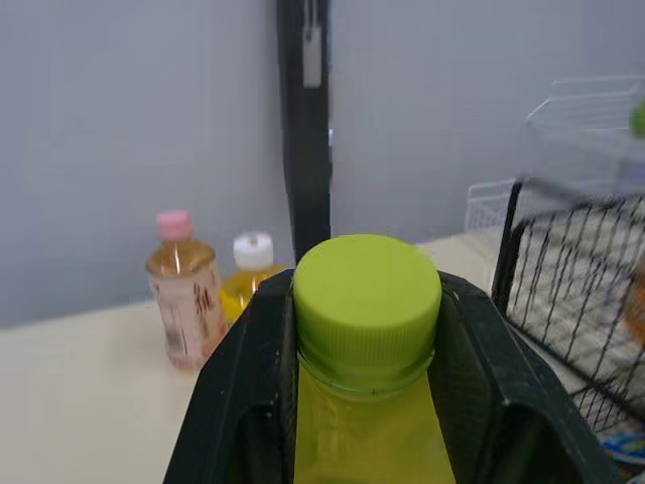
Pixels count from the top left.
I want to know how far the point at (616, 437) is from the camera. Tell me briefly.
0.295 metres from the camera.

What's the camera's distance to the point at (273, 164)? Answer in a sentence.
The camera is 0.626 metres from the point at (273, 164).

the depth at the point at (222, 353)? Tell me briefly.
Approximately 0.066 metres.

